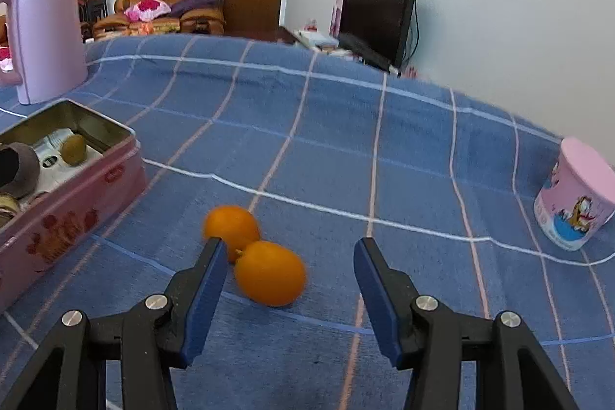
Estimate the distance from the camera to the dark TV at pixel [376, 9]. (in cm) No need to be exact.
about 152 centimetres
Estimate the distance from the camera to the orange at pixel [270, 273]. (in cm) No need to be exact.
about 15 centimetres
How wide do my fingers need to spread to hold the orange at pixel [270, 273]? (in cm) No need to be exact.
about 4 centimetres
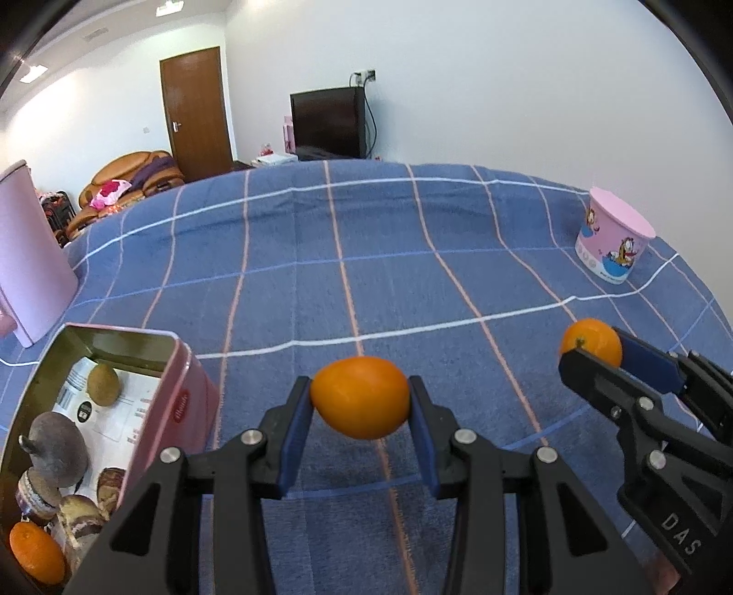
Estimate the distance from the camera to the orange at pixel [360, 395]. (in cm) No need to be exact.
about 10 centimetres
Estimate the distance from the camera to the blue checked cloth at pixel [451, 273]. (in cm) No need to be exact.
about 23 centimetres
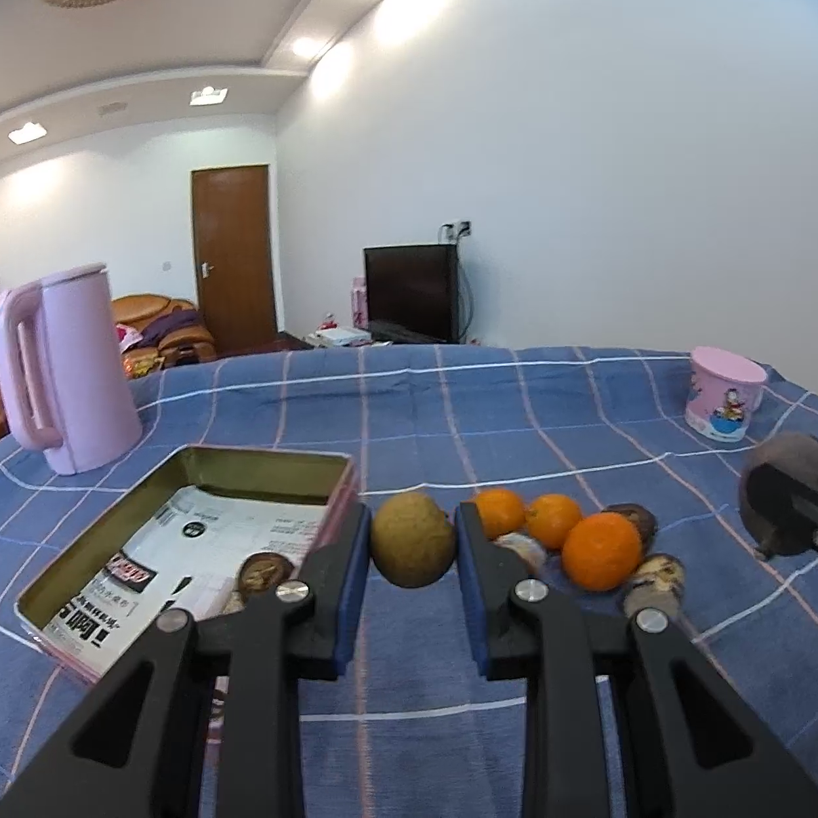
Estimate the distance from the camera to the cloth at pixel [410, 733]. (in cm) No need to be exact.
about 13 centimetres
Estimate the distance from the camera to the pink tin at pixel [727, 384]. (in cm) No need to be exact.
about 33 centimetres
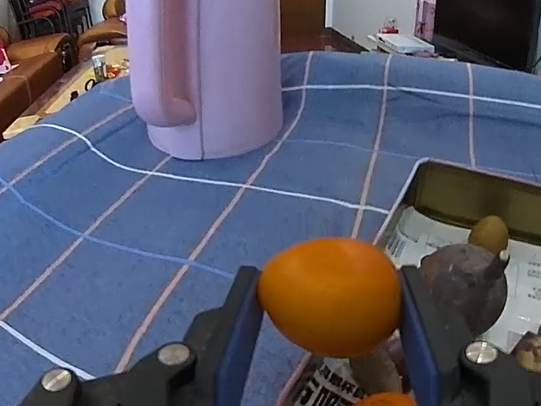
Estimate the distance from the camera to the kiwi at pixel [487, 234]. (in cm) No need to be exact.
about 23 centimetres
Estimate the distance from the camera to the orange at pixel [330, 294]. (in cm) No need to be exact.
about 10 centimetres
